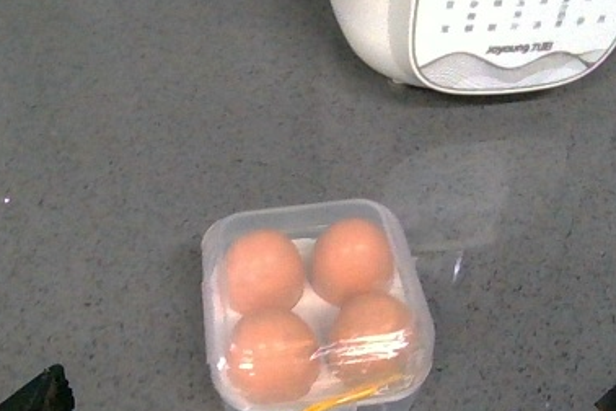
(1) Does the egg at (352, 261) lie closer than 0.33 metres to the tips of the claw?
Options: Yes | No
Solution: Yes
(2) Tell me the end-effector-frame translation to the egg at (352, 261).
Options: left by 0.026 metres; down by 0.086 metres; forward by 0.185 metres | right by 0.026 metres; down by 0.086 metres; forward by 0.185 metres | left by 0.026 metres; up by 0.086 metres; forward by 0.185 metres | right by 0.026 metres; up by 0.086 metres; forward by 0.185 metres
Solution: right by 0.026 metres; down by 0.086 metres; forward by 0.185 metres
